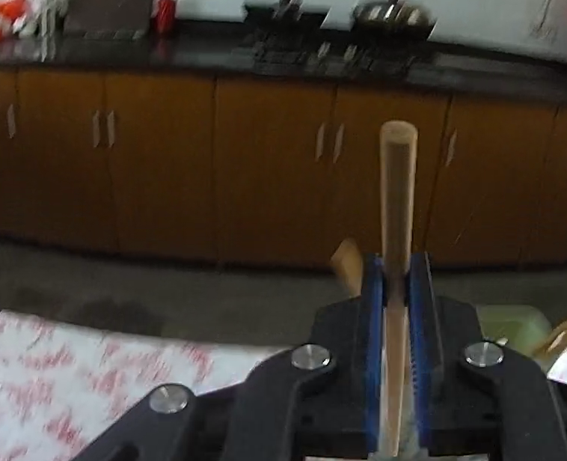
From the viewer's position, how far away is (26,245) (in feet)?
5.676

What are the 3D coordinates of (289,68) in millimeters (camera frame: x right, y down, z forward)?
(9, -495, 1363)

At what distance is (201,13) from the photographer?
5.793 feet

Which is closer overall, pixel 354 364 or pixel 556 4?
pixel 354 364

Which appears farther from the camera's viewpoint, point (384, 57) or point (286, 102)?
point (384, 57)

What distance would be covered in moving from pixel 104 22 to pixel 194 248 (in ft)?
3.363

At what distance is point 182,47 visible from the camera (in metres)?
1.540

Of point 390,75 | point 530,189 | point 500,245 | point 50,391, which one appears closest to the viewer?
point 50,391

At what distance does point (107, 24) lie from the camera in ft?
5.644

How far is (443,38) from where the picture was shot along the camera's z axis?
1.768 m

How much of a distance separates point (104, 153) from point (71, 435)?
1.251 meters

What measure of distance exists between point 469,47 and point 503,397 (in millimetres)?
2043

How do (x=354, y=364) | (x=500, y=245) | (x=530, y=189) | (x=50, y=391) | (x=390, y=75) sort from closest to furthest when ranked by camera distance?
(x=354, y=364), (x=50, y=391), (x=390, y=75), (x=530, y=189), (x=500, y=245)

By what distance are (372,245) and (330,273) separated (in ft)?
0.630

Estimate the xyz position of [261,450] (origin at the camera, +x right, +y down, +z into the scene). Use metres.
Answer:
(-0.005, 0.033, 0.063)

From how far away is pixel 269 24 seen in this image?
1.434 meters

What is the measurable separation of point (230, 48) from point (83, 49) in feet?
1.825

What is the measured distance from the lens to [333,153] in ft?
4.770

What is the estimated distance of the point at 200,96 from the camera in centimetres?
137.7

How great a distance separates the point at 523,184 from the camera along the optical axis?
148.9cm

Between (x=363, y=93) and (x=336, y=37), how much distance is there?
0.397 m

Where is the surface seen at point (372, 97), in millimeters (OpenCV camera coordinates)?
(272, -410, 1362)

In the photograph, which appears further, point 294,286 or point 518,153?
point 294,286
